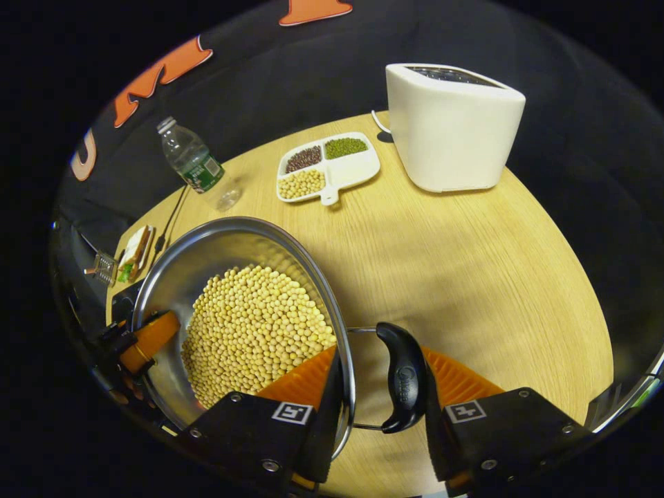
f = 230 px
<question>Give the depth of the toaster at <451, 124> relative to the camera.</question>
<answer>It's 6.7 inches away.</answer>
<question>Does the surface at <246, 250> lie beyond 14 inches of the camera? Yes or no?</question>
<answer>No.</answer>
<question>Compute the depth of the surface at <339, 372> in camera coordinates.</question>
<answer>Close to 4.1 inches.</answer>
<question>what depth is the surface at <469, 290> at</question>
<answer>Estimated at 8.0 inches.</answer>
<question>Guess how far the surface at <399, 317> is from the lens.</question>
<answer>Maybe 8.4 inches.</answer>
